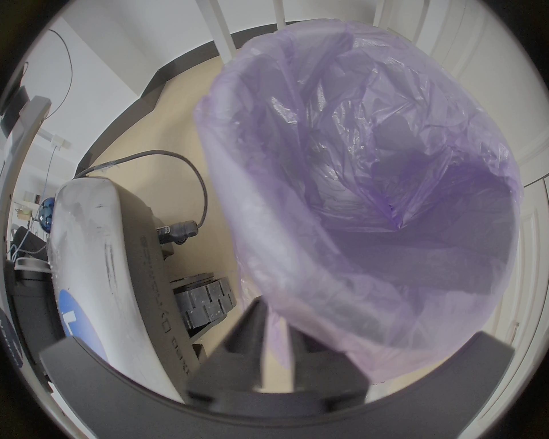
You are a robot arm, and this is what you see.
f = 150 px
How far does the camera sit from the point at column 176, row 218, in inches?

12.9 in.

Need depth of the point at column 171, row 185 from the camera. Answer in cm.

Roughly 35.0 cm.

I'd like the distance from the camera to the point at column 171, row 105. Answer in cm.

Its depth is about 43.3 cm.

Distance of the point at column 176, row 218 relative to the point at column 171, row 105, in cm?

Around 50.7 cm, point to point.

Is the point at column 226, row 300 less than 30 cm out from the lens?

yep

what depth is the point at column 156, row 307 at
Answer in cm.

About 9.5 cm.

